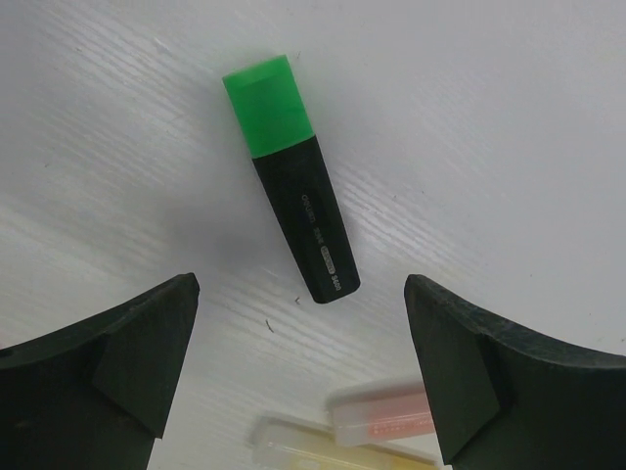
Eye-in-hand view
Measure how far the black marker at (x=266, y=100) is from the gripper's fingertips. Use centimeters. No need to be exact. Estimated at 7 cm.
